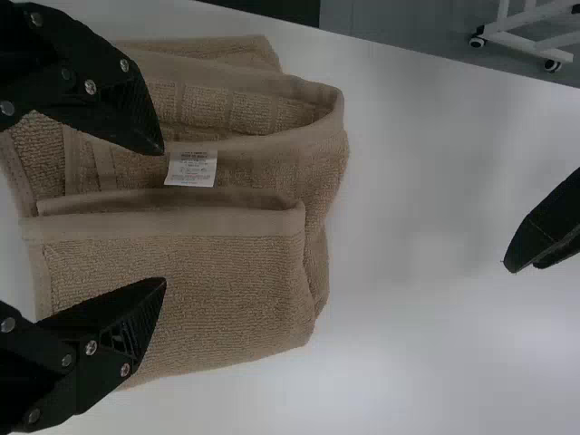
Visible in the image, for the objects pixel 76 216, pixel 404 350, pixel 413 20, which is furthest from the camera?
pixel 413 20

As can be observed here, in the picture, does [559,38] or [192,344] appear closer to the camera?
[192,344]

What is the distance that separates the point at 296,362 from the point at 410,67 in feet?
0.918

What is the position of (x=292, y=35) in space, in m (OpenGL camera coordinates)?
(-0.001, 0.135, -0.266)

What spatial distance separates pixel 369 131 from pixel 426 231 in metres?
0.117

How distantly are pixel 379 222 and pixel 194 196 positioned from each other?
0.172 metres

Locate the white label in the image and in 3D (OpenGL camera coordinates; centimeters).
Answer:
(192, 169), at (-6.4, 2.9, -22.4)

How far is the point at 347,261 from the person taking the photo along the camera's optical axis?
32.0 cm

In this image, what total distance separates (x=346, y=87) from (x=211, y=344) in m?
0.220

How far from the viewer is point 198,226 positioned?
21.9 cm

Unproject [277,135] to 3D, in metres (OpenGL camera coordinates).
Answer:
(-0.011, 0.052, -0.231)

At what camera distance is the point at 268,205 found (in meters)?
0.240

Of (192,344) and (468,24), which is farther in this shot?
(468,24)

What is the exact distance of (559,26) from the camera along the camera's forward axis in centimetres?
140.8

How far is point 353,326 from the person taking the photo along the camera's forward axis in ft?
1.097

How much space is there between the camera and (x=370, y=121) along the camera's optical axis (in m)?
0.304

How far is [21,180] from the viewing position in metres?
0.199

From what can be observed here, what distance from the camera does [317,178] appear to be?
0.829 ft
